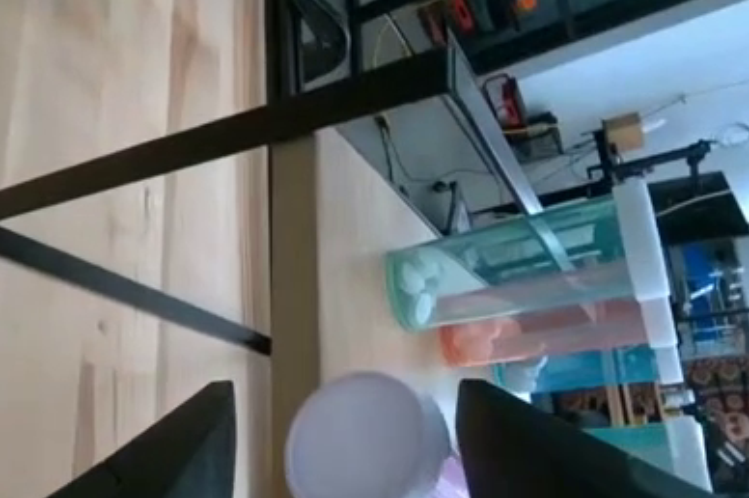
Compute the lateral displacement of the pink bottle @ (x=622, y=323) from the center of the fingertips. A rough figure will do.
Right by 8 cm.
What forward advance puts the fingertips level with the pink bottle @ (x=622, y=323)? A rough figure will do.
6 cm.
